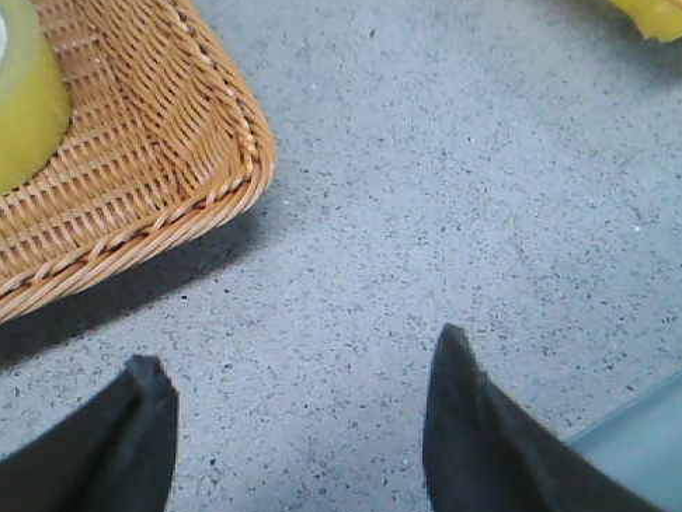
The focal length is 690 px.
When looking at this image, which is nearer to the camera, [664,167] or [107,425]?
[107,425]

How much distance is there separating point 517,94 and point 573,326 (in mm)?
140

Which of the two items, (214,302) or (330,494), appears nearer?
(330,494)

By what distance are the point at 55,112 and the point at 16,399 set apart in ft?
0.448

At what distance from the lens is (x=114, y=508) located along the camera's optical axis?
0.087m

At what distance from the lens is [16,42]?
1.004 feet

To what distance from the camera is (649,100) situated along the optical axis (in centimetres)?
39.2

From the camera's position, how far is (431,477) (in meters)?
0.123

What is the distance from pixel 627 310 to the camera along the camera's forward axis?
0.329 m

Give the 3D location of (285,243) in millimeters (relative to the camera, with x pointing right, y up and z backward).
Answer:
(-27, 6, -338)

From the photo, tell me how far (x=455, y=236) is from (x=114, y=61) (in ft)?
0.669

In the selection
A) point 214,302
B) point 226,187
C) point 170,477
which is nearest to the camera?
point 170,477

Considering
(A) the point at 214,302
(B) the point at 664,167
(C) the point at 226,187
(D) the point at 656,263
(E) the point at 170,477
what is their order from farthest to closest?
(B) the point at 664,167 > (D) the point at 656,263 > (A) the point at 214,302 > (C) the point at 226,187 > (E) the point at 170,477

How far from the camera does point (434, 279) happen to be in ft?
1.090

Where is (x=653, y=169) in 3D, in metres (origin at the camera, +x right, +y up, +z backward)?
(0.163, 0.046, -0.369)

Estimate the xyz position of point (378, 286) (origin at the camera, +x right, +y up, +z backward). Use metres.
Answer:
(0.018, -0.015, -0.329)

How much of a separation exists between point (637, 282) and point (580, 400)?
0.069m

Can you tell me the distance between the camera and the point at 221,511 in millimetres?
277

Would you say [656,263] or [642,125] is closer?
[656,263]

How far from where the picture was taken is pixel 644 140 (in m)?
0.378

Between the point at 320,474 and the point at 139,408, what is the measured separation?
20.1 centimetres

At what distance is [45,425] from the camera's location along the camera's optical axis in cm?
29.0

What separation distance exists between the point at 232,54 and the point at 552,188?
19.4 centimetres
